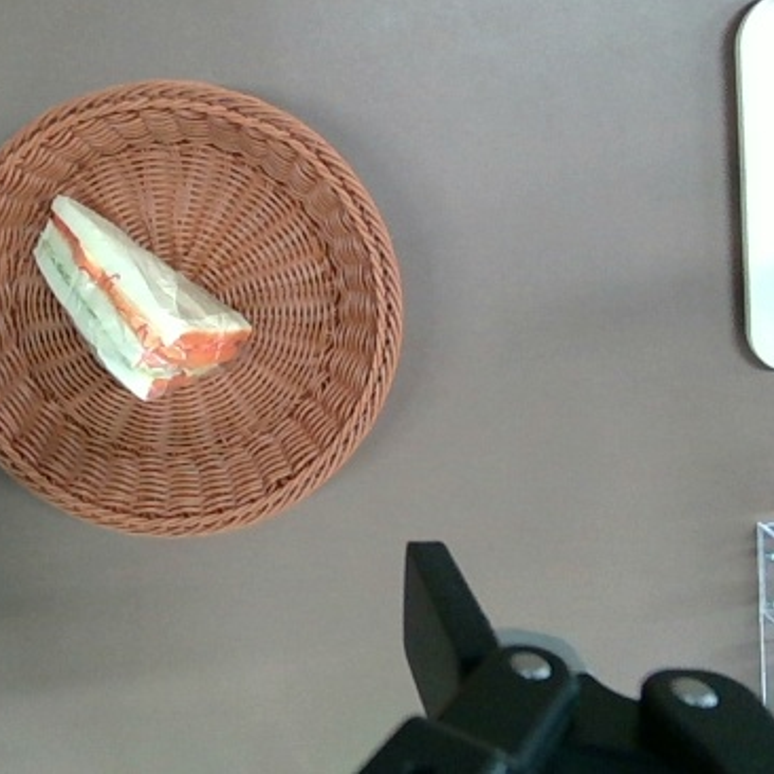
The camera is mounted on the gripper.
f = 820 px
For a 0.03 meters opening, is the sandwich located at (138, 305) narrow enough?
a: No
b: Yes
a
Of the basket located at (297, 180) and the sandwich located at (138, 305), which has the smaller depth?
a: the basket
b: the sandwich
b
